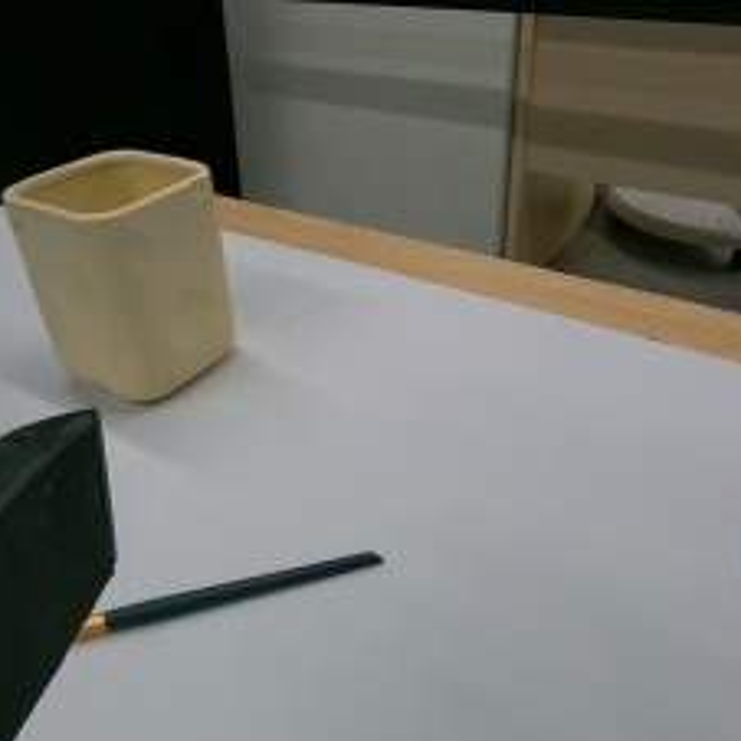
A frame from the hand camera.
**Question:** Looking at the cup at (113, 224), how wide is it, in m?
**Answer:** 0.097

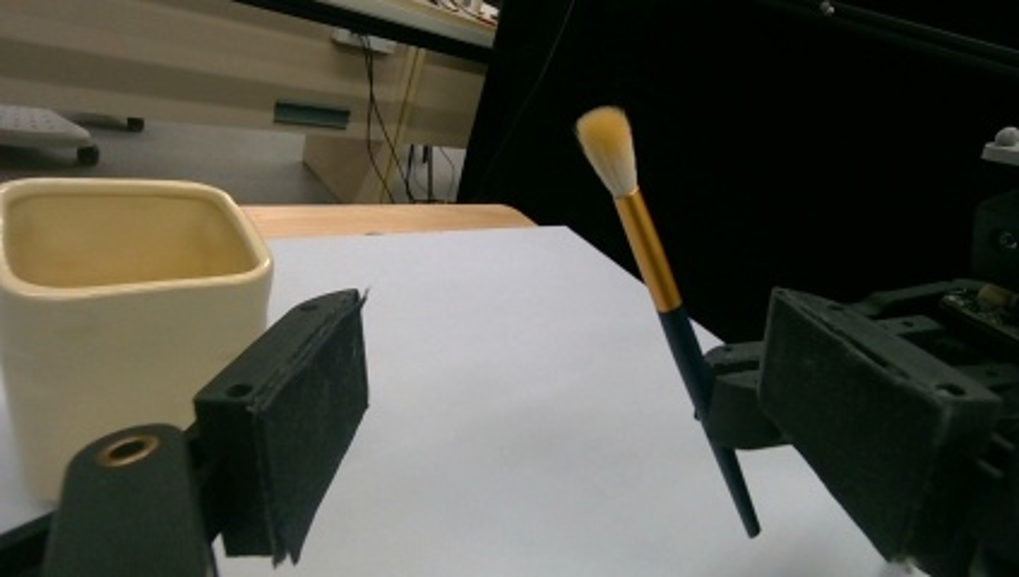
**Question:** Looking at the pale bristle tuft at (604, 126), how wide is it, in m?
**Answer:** 0.011

